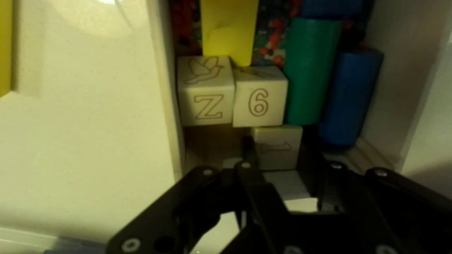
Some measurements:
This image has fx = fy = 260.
How much jaw opening does the white block at pixel [206, 87] require? No need to be exact. Reply in plain English.
The width of the white block at pixel [206, 87] is 1 in.
